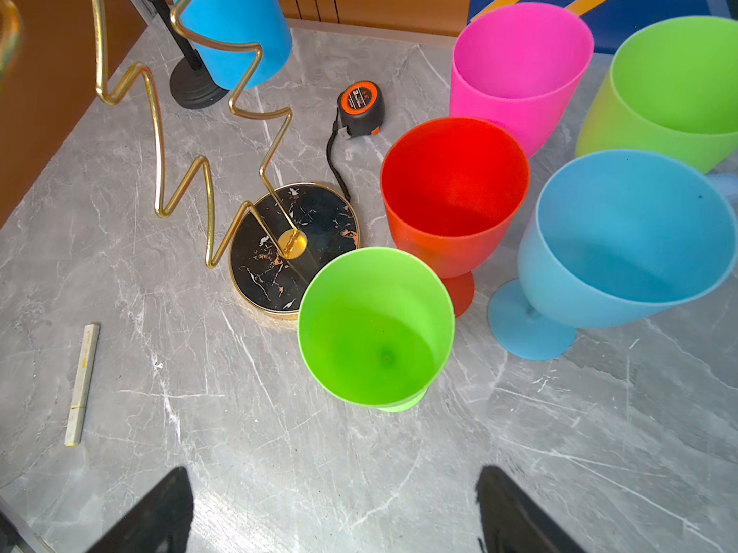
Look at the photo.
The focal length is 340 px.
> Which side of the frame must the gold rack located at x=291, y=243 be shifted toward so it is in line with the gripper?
right
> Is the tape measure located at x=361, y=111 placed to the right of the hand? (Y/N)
Y
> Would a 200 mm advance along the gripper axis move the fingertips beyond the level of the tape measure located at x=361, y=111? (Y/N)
N
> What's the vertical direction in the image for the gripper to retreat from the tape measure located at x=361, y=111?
down
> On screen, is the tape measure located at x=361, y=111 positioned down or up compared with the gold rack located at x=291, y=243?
up
